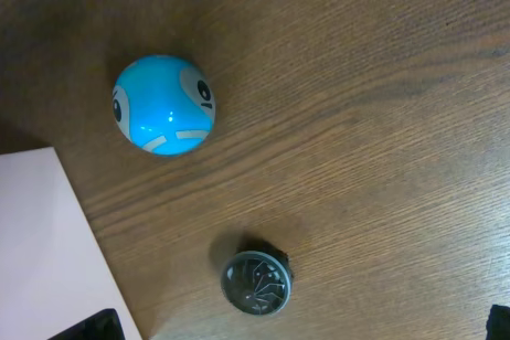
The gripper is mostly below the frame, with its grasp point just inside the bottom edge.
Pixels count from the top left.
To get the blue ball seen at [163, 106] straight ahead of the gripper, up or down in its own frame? Move up.
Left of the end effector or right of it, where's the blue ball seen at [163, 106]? Left for the blue ball seen at [163, 106].
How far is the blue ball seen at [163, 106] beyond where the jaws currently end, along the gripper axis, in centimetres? 13.1 centimetres in the pointing direction.
